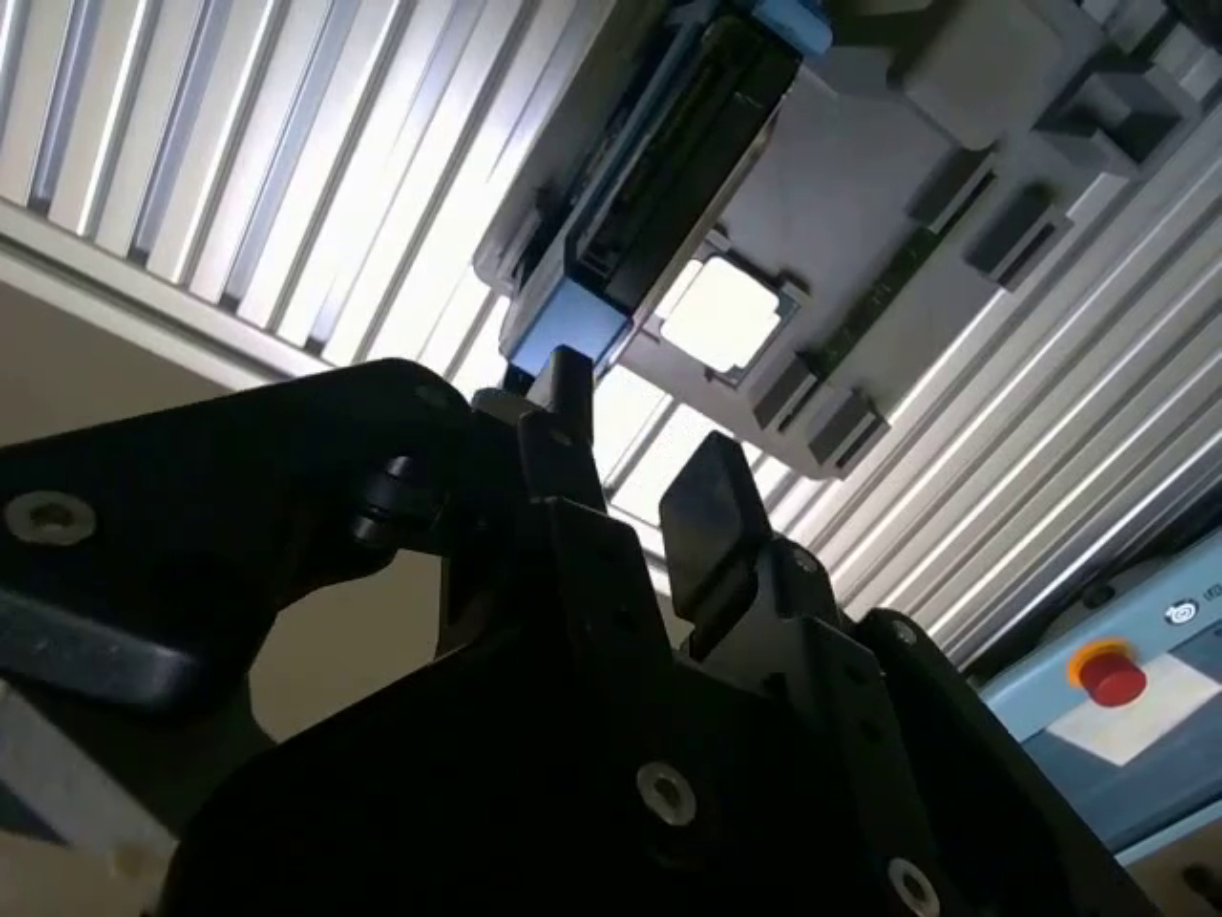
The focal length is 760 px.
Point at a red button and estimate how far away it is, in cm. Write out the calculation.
Pixel: (1114, 682)
Opposite edges: (1093, 698), (1130, 661)
Size in the image = sqrt((1130 - 1093)^2 + (698 - 661)^2) = 52 px
Actual size: about 2.7 cm
Depth = focal length * actual size / size in the image = 760 * 2.7 / 52 = 39.5 cm
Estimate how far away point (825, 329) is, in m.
0.34
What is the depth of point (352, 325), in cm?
34.3
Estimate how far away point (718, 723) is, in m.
0.08
